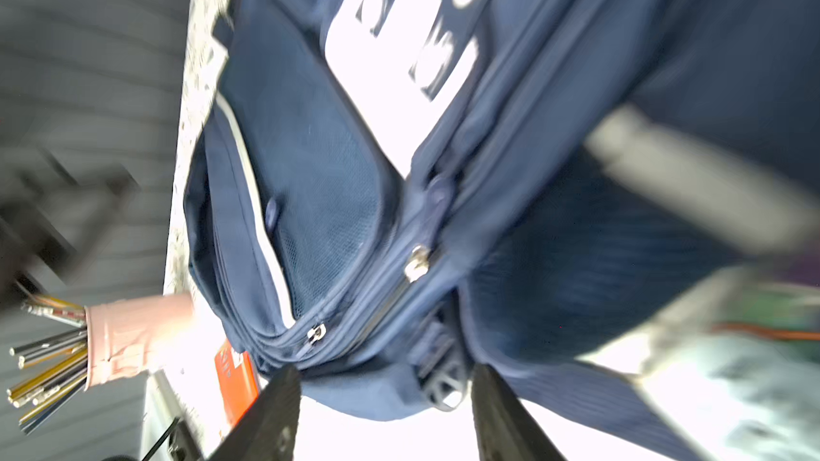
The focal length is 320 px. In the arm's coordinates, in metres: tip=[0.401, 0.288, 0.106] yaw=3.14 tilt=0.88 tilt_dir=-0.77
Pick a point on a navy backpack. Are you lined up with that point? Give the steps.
Navy backpack: at (419, 227)
Where the gripper would land if lowered straight down: (395, 385)
Error right in the picture ≈ -0.017 m (as if seen from straight overhead; perspective puts the point's pixel right of the landing spot)
Error up in the picture ≈ 0.044 m
Picture right, in the arm's axes = (cos(yaw), sin(yaw)) = (cos(3.14), sin(3.14)) = (-1.000, 0.002)
Picture up, in the arm's axes = (-sin(yaw), cos(yaw)) = (-0.002, -1.000)
Move = error right × picture right + error up × picture up = -0.017 × (-1.000, 0.002) + 0.044 × (-0.002, -1.000) = (0.017, -0.044) m
New position = tip + move = (0.401, 0.288) + (0.017, -0.044) = (0.418, 0.244) m
Length of the move = √(0.017² + (-0.044)²) = 0.047 m
Lined up (within 0.02 m)? 0.047 ≥ 0.02, so no
